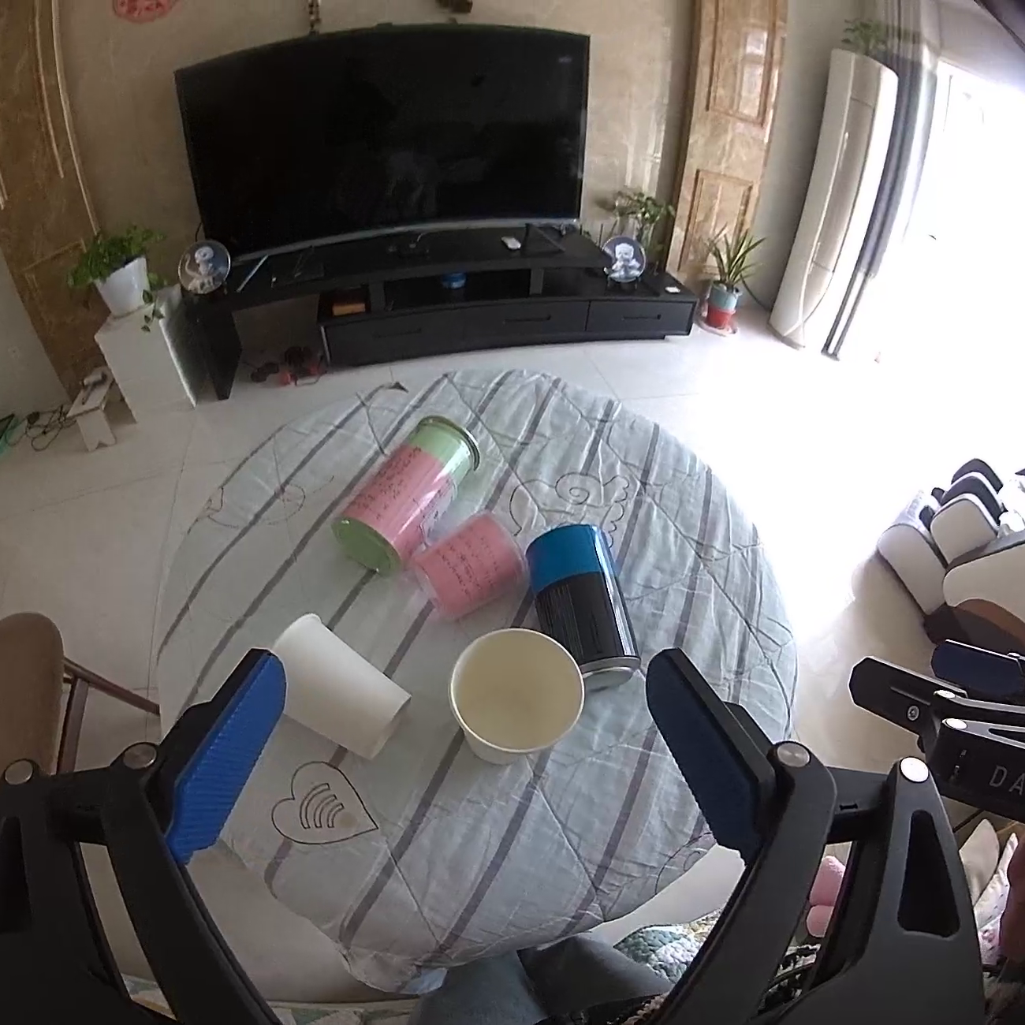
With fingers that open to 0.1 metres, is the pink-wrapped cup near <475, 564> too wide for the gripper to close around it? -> nope
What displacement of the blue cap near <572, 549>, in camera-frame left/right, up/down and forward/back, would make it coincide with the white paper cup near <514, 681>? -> 0.049 metres left; 0.067 metres down; 0.081 metres back
